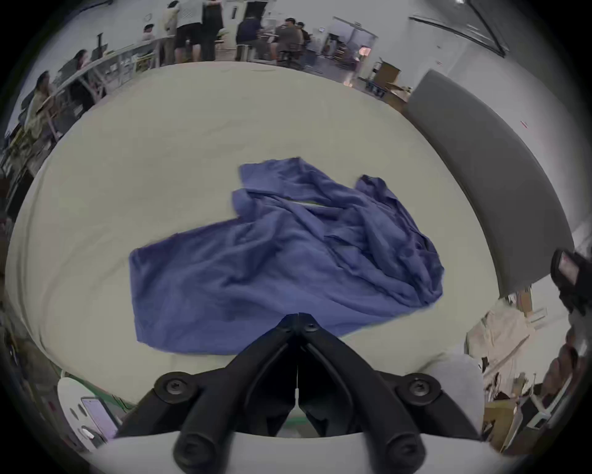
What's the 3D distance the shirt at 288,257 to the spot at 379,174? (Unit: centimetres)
33.4cm.
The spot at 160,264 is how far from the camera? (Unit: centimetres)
17.0cm.
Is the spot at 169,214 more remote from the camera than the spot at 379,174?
No.
